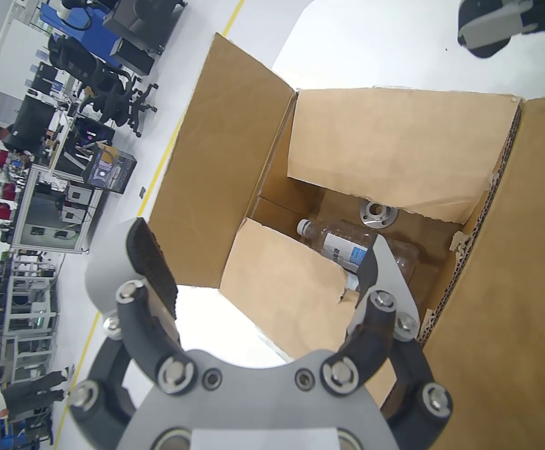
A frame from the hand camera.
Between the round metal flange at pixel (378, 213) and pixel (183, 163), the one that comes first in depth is pixel (183, 163).
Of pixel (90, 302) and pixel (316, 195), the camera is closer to pixel (316, 195).
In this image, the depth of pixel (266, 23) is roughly 1658 mm.
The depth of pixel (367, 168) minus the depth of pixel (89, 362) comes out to -2067 mm.
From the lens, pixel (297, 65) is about 525 mm away.
